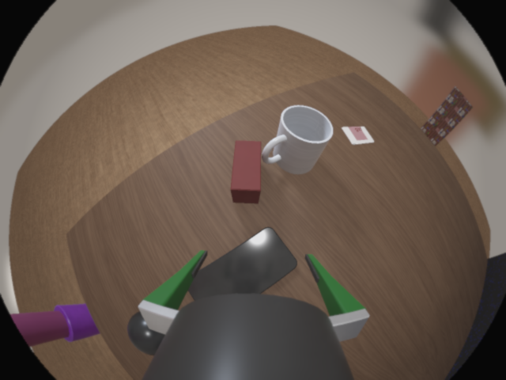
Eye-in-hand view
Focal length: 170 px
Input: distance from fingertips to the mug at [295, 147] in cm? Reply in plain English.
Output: Straight-line range from the fingertips to the mug at [295, 147]: 16.6cm.
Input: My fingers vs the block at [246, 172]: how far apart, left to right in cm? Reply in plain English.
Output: To line the gripper up with the block at [246, 172], it needs to move 1.6cm left.
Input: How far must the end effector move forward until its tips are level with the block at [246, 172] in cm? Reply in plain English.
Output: The block at [246, 172] lies ahead of the gripper tips, along the gripper axis, by 11.4cm.
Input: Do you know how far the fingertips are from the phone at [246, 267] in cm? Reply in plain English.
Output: The phone at [246, 267] is located 10.9cm from the end effector's fingertips.
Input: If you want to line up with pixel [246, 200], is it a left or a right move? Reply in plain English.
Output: The side of the gripper that pixel [246, 200] is on is the left.
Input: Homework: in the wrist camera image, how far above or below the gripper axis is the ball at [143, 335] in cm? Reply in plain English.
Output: In the eye-in-hand camera, the up/down gap between the gripper's aim and the ball at [143, 335] is 11.9cm down.
